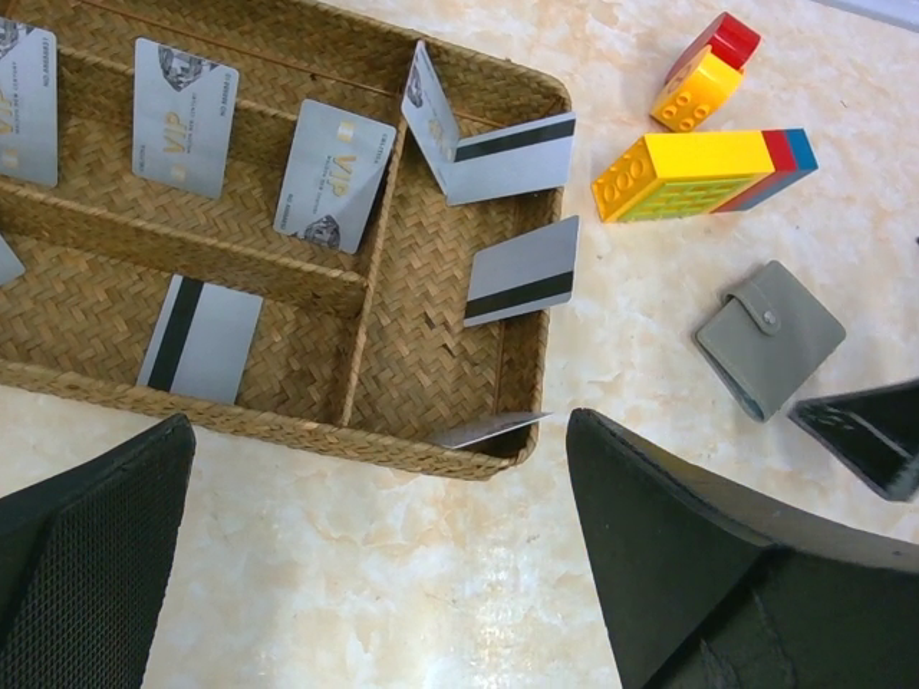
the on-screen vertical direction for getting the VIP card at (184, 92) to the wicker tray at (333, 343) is down
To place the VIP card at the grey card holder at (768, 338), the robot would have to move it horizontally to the right in the image.
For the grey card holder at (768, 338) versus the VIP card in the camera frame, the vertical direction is down.
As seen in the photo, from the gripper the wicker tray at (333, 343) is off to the left.
